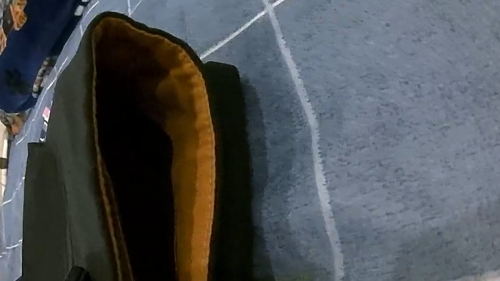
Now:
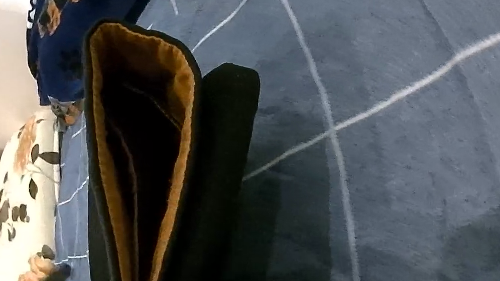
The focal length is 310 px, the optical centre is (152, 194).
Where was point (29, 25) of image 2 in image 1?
out of view
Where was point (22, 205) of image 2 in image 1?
out of view
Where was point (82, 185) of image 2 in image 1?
[19, 187]
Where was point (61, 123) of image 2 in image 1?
[9, 132]
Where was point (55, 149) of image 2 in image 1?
[4, 155]
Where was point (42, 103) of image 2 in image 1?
out of view
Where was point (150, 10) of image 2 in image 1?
[71, 40]
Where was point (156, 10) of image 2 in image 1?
[73, 40]
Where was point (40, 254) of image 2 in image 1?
out of view
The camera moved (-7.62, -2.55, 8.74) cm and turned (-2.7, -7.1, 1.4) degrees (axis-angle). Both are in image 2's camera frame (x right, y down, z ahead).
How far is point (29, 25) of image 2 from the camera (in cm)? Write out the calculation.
In image 1: out of view, so can't triangulate
Estimated depth ≈ 57.5 cm
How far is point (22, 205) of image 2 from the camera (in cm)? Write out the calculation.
In image 1: out of view, so can't triangulate
Estimated depth ≈ 79.8 cm
